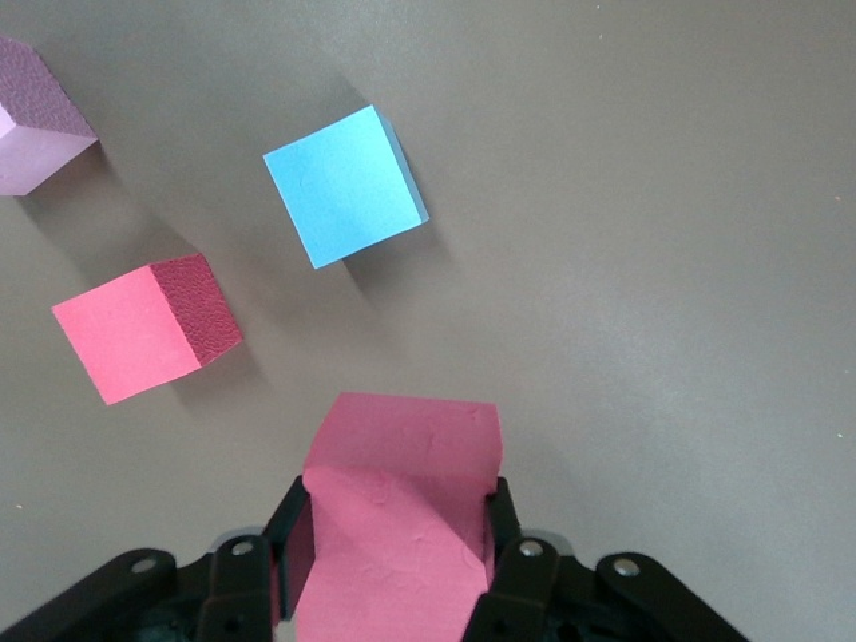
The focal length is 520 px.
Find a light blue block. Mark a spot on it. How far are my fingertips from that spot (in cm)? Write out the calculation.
Where the fingertips would meet: at (399, 522), depth ≈ 16.4 cm
Light blue block: at (345, 186), depth ≈ 24.9 cm
Ahead = object depth - fingertip depth = 24.9 - 16.4 = 8.5 cm
Right of the fingertips ≈ -3.1 cm
Down from the fingertips ≈ -13.0 cm
Straight-line distance = √(ahead² + right² + down²) = √(8.5² + (-3.1)² + (-13.0)²) = 15.8 cm
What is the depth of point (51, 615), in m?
0.092
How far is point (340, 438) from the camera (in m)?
0.153
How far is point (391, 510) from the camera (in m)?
0.139
